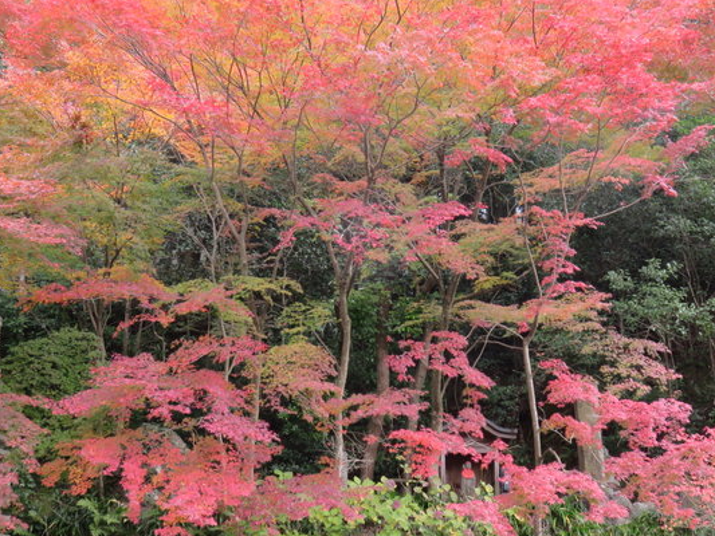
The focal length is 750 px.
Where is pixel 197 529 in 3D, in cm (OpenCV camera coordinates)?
(-186, 306, 861)

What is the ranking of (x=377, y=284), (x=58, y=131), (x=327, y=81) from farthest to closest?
1. (x=377, y=284)
2. (x=58, y=131)
3. (x=327, y=81)

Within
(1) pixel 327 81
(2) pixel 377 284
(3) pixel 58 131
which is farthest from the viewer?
(2) pixel 377 284

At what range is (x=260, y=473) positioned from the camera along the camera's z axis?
32.6 feet

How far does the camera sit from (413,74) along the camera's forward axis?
7.85 metres

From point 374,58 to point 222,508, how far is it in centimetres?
502

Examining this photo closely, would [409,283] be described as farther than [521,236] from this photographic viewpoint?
Yes

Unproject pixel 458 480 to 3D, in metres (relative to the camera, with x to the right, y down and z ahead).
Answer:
(1.56, 3.30, 11.57)

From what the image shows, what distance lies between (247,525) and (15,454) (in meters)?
2.73

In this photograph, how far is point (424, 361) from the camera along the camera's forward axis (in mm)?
10198

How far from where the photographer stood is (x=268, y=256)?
1161cm

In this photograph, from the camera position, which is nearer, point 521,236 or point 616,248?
point 521,236

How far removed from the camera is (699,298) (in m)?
13.7

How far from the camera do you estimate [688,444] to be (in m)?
8.45

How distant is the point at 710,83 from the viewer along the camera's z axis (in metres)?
9.76

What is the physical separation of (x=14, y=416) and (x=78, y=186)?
291 cm

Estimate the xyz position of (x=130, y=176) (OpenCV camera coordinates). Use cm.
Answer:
(-289, -117, 955)

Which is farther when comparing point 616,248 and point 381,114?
point 616,248

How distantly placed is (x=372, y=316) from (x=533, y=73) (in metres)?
5.47

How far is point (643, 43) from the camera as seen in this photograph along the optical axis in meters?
8.17

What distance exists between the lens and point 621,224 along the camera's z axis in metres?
13.4

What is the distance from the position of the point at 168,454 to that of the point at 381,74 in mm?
4414

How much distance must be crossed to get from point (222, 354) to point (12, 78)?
401 centimetres
